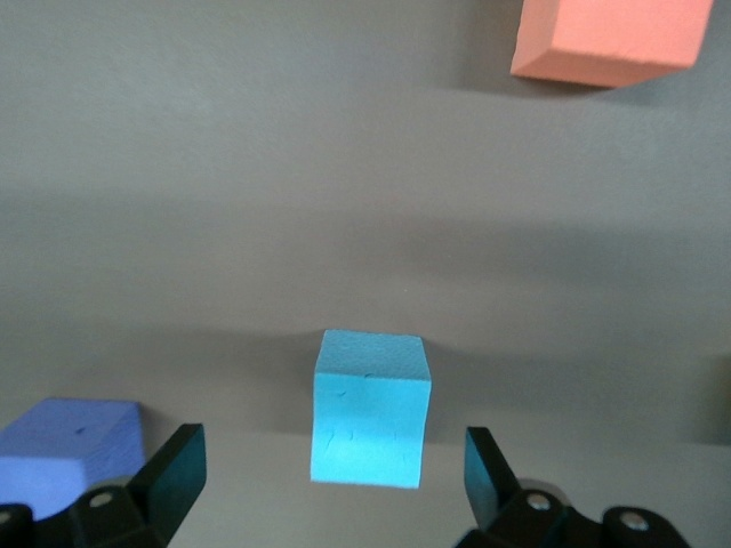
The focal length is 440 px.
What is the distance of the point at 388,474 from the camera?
228mm

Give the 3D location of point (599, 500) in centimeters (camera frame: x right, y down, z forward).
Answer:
(15.8, 15.4, 30.0)

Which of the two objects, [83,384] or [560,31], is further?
[83,384]

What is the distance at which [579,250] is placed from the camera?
257mm

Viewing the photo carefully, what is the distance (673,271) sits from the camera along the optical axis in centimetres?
25.9

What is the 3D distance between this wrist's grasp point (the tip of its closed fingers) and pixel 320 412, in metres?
0.06

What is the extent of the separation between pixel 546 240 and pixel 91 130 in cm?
26.5

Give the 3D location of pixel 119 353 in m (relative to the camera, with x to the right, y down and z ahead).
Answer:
(-0.158, 0.049, 0.279)

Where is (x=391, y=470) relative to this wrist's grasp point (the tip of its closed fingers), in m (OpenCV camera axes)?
(0.023, 0.041, 0.064)

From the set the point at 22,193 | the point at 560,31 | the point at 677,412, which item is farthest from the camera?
the point at 677,412

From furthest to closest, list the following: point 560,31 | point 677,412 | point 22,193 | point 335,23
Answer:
point 677,412
point 22,193
point 335,23
point 560,31

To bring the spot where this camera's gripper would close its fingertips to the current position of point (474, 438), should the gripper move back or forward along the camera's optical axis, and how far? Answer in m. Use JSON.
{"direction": "back", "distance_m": 0.027}

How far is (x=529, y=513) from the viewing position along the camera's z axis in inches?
3.94

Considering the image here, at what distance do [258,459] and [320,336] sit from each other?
0.329 feet

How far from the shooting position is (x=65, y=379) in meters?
0.28

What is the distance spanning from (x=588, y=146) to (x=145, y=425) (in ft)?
1.06

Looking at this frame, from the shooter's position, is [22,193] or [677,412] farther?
[677,412]

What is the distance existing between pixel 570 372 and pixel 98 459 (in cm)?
28.5

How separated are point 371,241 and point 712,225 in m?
0.20

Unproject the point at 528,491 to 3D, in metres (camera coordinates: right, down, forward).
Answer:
(0.040, 0.054, 0.109)

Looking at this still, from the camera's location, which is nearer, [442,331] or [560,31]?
[560,31]

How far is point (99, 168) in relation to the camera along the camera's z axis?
25.0 centimetres

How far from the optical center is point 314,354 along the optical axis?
10.89 inches

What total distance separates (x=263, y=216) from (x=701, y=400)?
0.30 metres

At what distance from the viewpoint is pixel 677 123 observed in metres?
0.24

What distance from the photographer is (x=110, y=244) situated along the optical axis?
26.1cm

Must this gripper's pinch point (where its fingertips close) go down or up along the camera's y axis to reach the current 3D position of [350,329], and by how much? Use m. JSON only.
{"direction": "up", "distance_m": 0.027}
